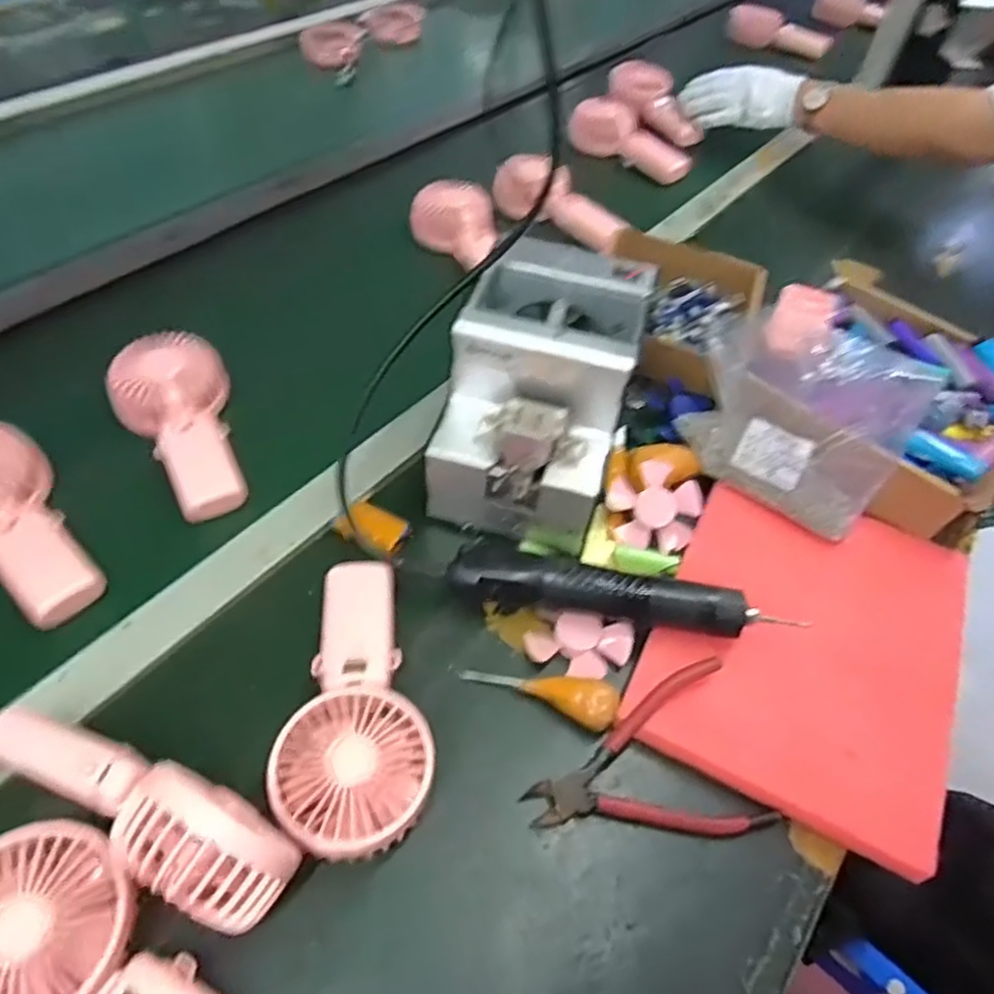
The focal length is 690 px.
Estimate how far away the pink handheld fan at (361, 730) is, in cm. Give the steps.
Opposite edges: (392, 567), (304, 848)
Physical span across the view ≈ 18.4 cm
Apparent span = √((392 − 304)² + (848 − 567)²) = 294 px
Depth = focal length × physical span ÷ apparent span = 690 × 18.4 ÷ 294 = 43.2 cm
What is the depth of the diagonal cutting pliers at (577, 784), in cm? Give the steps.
Opposite edges: (521, 797), (779, 817)
Physical span across the view ≈ 15.7 cm
Apparent span = √((779 − 521)² + (817 − 797)²) = 259 px
Depth = focal length × physical span ÷ apparent span = 690 × 15.7 ÷ 259 = 41.8 cm
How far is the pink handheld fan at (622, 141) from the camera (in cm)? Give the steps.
Opposite edges: (570, 116), (692, 164)
Physical span across the view ≈ 17.8 cm
Apparent span = √((692 − 570)² + (164 − 116)²) = 131 px
Depth = focal length × physical span ÷ apparent span = 690 × 17.8 ÷ 131 = 93.8 cm
